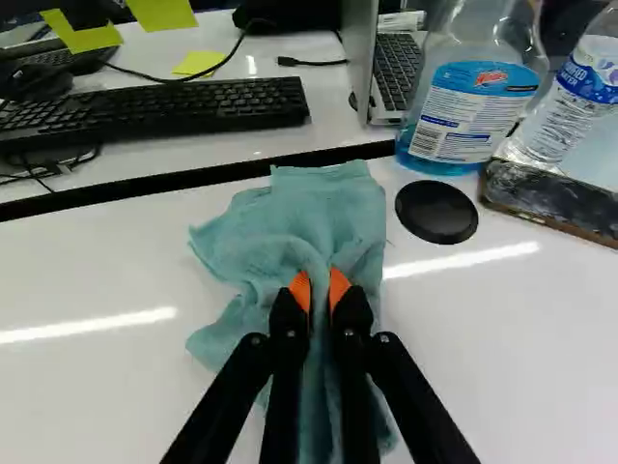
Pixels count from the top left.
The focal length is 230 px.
Input: What's the black disc at 436,212's width?
A. 34.2 centimetres B. 17.7 centimetres C. 9.2 centimetres D. 66.0 centimetres
Output: C
Input: Could you figure out which of the black disc at 436,212 and the white bench at 107,388 is farther away?
A. the white bench B. the black disc
Output: B
